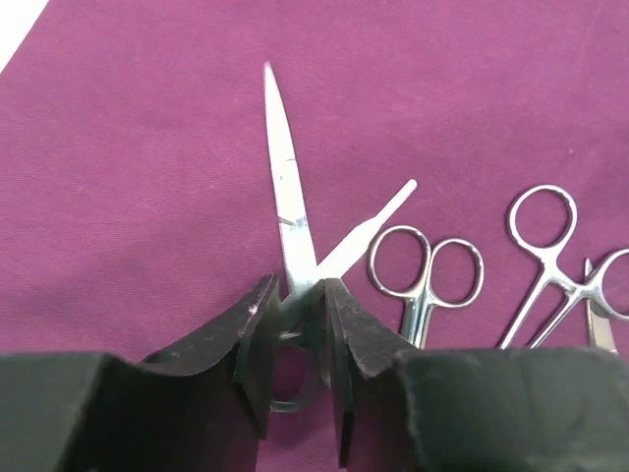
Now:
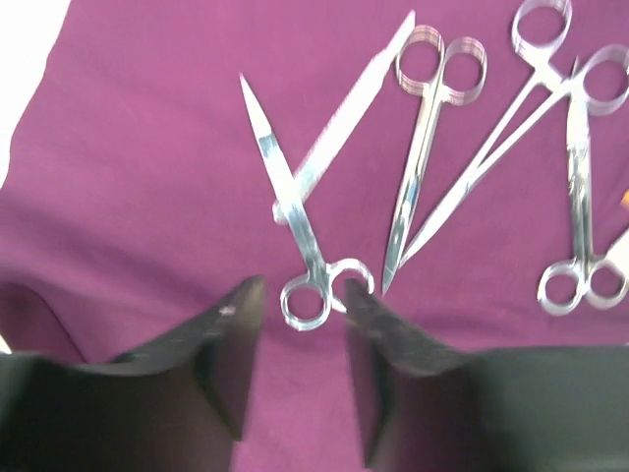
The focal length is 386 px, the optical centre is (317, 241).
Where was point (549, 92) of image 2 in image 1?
[564, 295]
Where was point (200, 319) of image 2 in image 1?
on the gripper
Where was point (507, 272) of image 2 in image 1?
out of view
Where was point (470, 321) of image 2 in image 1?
out of view
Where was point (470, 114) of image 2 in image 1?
[466, 324]
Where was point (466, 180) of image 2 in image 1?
hidden
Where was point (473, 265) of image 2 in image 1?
out of view
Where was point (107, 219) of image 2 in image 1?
out of view
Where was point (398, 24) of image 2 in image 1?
[372, 213]
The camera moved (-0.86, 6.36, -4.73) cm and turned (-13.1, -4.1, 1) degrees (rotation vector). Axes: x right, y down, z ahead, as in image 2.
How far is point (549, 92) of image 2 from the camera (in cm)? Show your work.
Match in image 1: (564, 295)
Lens distortion: small
Corrected for the turn = (564, 295) rotated by (13.1, 4.1, -1) degrees = (604, 202)
Disparity in y = 202 - 92 = 110 px
Pixels from centre = 202 - 241 = -39 px
Depth = (focal length · move down - pixels from centre · move ahead) / disparity = (386 · 6.36 - (-39) · (-4.73)) / 110 = (2454.96 - 184.47) / 110 = 2270.49 / 110 = 20.6 cm
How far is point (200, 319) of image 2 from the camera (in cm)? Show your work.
Match in image 1: it moves with the camera, so can't triangulate
Depth ≈ 10.0 cm
